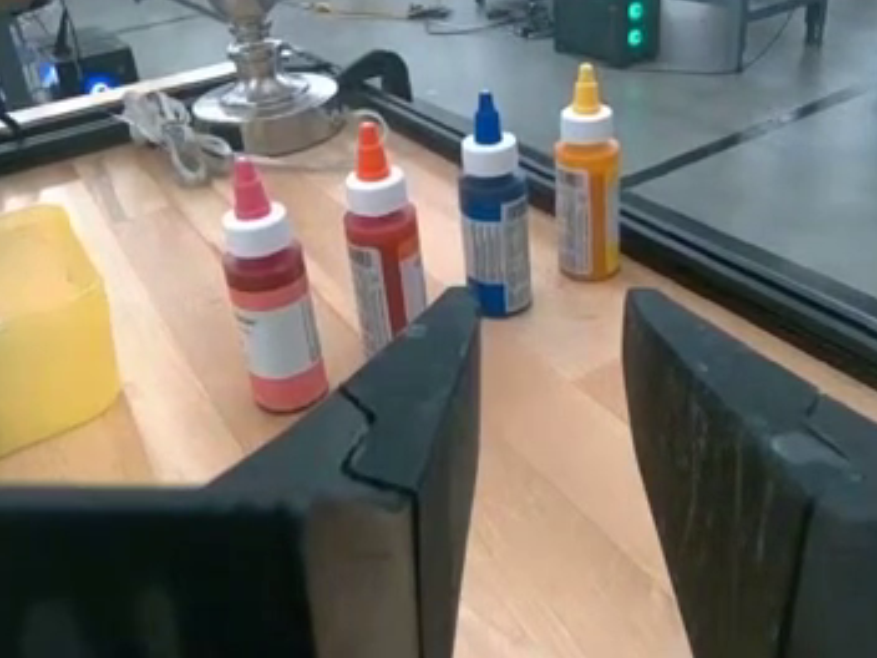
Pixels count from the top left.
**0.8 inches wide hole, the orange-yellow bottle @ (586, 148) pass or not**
No

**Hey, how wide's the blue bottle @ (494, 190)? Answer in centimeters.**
3.3 centimeters

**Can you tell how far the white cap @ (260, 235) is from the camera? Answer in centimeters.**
33.5 centimeters

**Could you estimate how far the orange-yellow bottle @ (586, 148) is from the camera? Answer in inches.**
16.8 inches

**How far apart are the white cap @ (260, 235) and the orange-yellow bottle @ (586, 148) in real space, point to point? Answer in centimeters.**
18.1 centimeters

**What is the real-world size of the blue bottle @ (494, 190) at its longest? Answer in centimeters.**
11.9 centimeters

